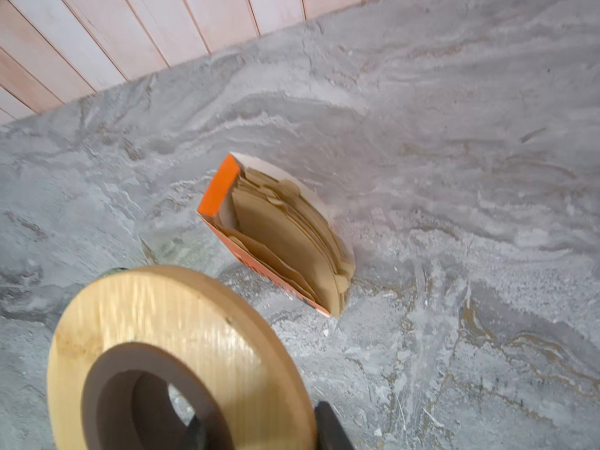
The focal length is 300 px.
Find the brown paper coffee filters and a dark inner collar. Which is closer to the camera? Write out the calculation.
Brown paper coffee filters: at (289, 237), depth ≈ 24.6 cm
Dark inner collar: at (179, 385), depth ≈ 8.1 cm
Depths: 8.1 < 24.6
Closer to the camera: dark inner collar
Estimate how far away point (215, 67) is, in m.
0.428
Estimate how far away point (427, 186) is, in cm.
29.4
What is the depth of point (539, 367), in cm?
23.1
